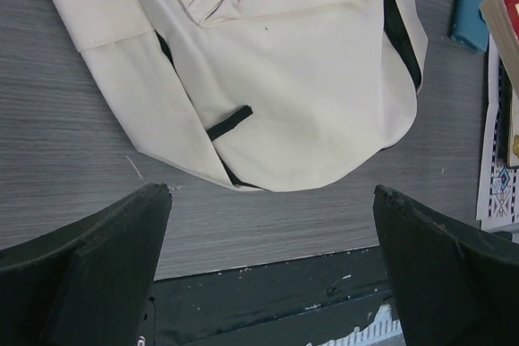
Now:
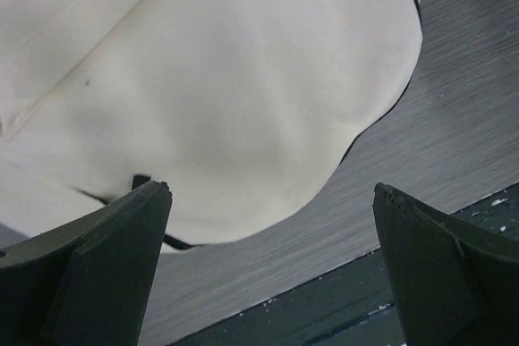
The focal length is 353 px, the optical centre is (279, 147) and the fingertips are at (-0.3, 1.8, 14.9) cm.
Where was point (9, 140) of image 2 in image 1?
[202, 28]
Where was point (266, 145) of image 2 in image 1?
[329, 130]
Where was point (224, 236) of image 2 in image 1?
[270, 183]
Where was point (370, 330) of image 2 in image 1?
[302, 323]
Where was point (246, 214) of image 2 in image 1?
[292, 173]
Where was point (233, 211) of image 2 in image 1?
[285, 167]
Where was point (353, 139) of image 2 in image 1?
[379, 148]
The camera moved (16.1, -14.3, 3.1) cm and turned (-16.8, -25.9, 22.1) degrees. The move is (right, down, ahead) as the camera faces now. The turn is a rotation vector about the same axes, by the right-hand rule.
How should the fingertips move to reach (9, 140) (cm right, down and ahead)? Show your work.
In image 1: (202, 28)
Lens distortion: small
Corrected for the turn = (202, 28) rotated by (16.8, 25.9, -22.1) degrees = (295, -85)
Disparity in x = 295 − 9 = 286 px
Pixels from centre = 295 − 279 = 16 px
Depth = (focal length × move right − pixels from centre × move ahead) ÷ disparity = (353 × 16.1 − 16 × 3.1) ÷ 286 = (5683.3 − 49.6) ÷ 286 = 5633.7 ÷ 286 = 19.7 cm
Right of the camera ≈ -15.3 cm
Down from the camera ≈ -0.4 cm
From the fingertips = (right, down, depth) − fingertips = (-15.3, -0.4, 19.7) − (-0.3, 1.8, 14.9) = (-15.0, -2.2, 4.8) cm
Would the fingertips close on that exact spot? no
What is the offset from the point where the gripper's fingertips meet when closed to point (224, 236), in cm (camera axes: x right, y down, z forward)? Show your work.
In image 1: (270, 183)
Lens distortion: small
Corrected for the turn = (270, 183) rotated by (16.8, 25.9, -22.1) degrees = (432, 45)
Disparity in x = 432 − 224 = 208 px
Pixels from centre = 432 − 279 = 153 px
Depth = (focal length × move right − pixels from centre × move ahead) ÷ disparity = (353 × 16.1 − 153 × 3.1) ÷ 208 = (5683.3 − 474.3) ÷ 208 = 5209 ÷ 208 = 25.0 cm
Right of the camera = (x − centre x) × depth ÷ focal length = (224 − 279) × 25.0 ÷ 353 = -3.9 cm
Down from the camera = (y − centre y) × depth ÷ focal length = (236 − 147) × 25.0 ÷ 353 = 6.3 cm
From the fingertips = (right, down, depth) − fingertips = (-3.9, 6.3, 25.0) − (-0.3, 1.8, 14.9) = (-3.6, 4.5, 10.1) cm
Would the fingertips close on that exact spot? no
